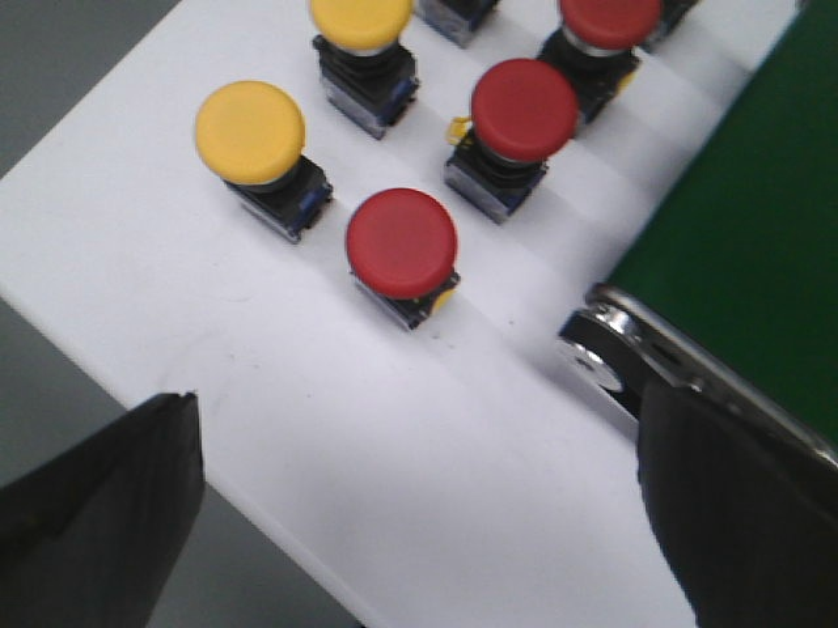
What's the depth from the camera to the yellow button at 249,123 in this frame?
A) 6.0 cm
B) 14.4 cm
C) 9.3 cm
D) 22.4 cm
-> D
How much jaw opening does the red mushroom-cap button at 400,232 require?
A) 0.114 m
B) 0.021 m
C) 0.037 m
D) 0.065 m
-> C
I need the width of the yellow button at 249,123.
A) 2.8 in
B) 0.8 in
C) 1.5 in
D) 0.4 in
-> C
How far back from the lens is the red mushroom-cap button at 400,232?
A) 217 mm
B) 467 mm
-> A
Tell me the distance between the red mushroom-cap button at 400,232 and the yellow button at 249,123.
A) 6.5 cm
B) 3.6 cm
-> A
